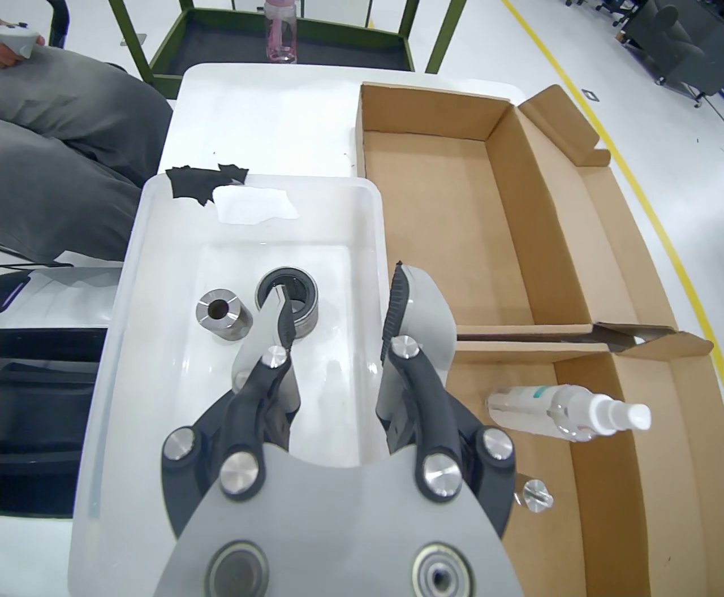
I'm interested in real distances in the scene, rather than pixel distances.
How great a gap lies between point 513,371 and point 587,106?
2347 mm

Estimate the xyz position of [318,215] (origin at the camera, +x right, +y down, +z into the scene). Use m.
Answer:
(-0.038, -0.074, 0.278)

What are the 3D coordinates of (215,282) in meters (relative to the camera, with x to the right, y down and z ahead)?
(-0.154, -0.005, 0.295)

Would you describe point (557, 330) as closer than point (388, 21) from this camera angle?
Yes

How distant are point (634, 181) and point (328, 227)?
209.0cm

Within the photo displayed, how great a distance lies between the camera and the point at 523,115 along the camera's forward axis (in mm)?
364

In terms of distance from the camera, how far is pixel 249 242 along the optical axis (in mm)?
313

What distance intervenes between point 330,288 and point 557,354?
0.793ft

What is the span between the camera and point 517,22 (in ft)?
6.643

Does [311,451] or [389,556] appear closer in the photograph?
[389,556]

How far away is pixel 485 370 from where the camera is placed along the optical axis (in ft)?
0.953

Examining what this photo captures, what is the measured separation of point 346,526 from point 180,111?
517 mm

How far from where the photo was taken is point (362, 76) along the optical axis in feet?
1.463

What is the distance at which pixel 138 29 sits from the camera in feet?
4.615

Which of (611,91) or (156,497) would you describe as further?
(611,91)

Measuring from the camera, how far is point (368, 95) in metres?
0.349

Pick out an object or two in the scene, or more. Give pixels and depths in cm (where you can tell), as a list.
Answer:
- spray bottle (554, 410): 19.2 cm
- small metal knob (537, 496): 20.8 cm
- clear bin (127, 271)
- bearing ring (306, 308)
- metal bushing (222, 315): 24.7 cm
- white label (255, 206): 26.0 cm

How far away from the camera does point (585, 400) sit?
17.6cm
